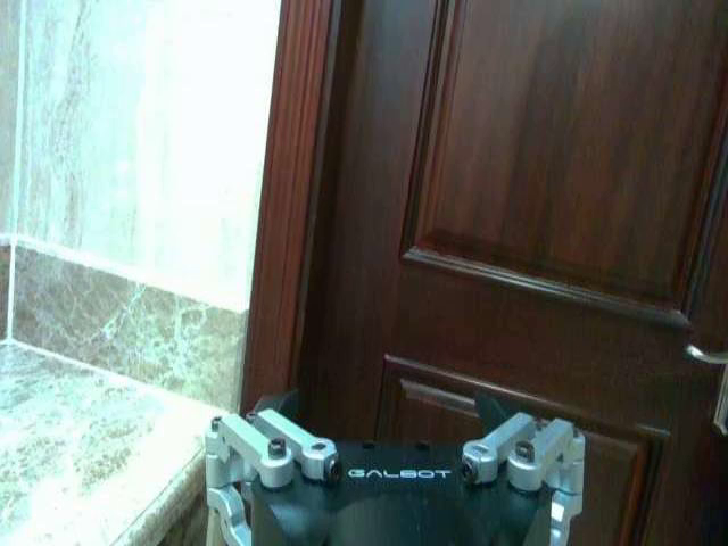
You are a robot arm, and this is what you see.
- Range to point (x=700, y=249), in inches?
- 20.5 inches.
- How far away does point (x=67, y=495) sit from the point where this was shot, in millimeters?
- 345 millimeters.
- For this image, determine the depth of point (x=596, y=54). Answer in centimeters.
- 51.8 centimeters.
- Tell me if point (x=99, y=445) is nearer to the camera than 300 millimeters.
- Nope.
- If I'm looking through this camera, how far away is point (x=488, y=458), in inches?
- 4.9 inches.
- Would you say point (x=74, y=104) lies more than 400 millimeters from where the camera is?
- Yep.
